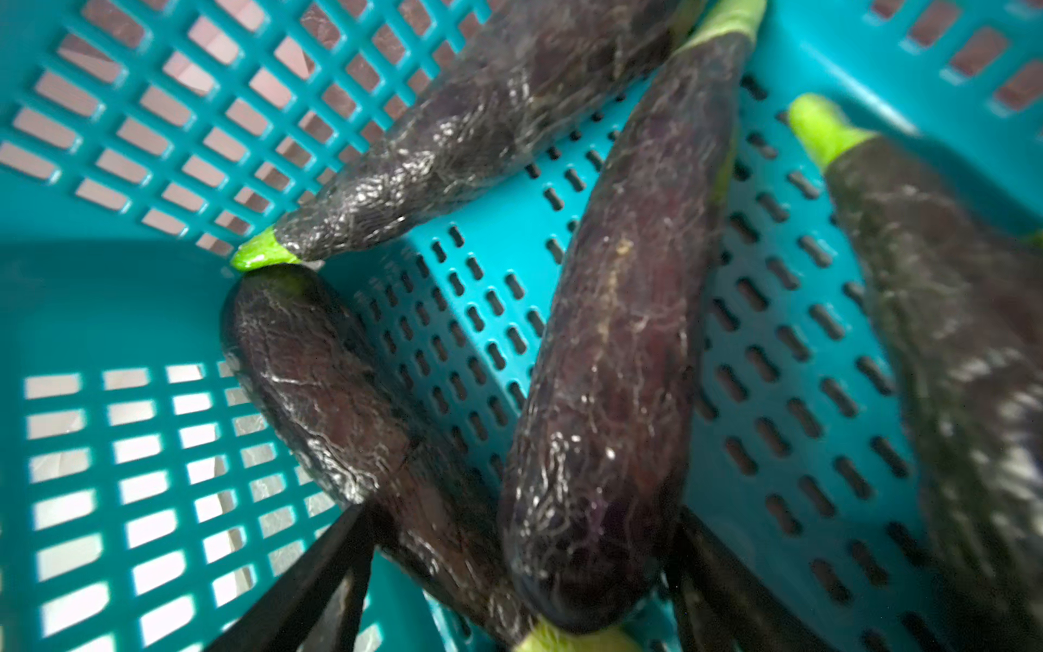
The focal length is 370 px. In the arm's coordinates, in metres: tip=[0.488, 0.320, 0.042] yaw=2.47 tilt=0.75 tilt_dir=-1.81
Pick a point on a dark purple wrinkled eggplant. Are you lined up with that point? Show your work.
Dark purple wrinkled eggplant: pixel (621, 338)
Spot straight below the gripper: (542, 506)
Gap right in the image ≈ 0.031 m
Gap up in the image ≈ 0.041 m
Image right, in the arm's axes = (cos(yaw), sin(yaw)) = (cos(2.47), sin(2.47)) = (-0.783, 0.622)
Image up, in the arm's axes = (-sin(yaw), cos(yaw)) = (-0.622, -0.783)
Move = gap right × image right + gap up × image up = 0.031 × (-0.783, 0.622) + 0.041 × (-0.622, -0.783) = (-0.050, -0.013) m
New position = tip + move = (0.488, 0.320) + (-0.050, -0.013) = (0.438, 0.307) m
Length of the move = √((-0.050)² + (-0.013)²) = 0.052 m
Lined up (within 0.02 m)? 0.052 ≥ 0.02, so no
